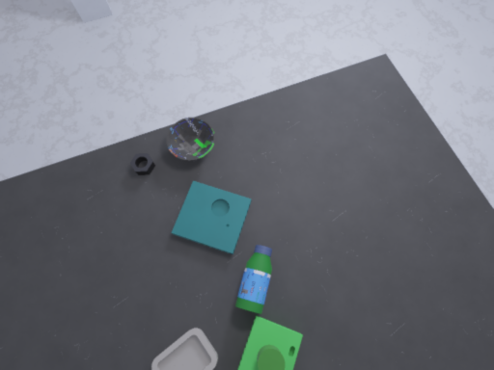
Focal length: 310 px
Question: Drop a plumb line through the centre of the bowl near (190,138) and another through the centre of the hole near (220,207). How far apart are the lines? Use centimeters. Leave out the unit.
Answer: 14.9

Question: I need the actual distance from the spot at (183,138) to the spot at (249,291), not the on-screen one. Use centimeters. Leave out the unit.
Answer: 32.8

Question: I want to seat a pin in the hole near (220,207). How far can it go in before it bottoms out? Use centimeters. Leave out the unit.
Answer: 0.8

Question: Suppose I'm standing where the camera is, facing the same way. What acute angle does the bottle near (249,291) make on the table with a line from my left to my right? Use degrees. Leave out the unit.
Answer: 75

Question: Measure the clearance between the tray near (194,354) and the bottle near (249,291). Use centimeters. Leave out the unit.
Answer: 6.8

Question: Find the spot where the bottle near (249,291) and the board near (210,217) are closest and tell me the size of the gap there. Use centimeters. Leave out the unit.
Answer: 3.0

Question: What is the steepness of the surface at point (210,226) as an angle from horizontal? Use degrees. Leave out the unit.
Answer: 0

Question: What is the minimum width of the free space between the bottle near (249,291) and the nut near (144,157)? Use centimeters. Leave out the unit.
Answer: 25.3

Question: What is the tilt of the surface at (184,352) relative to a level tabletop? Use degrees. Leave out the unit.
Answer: 0

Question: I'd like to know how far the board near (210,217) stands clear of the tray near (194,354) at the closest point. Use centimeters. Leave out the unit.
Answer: 13.3

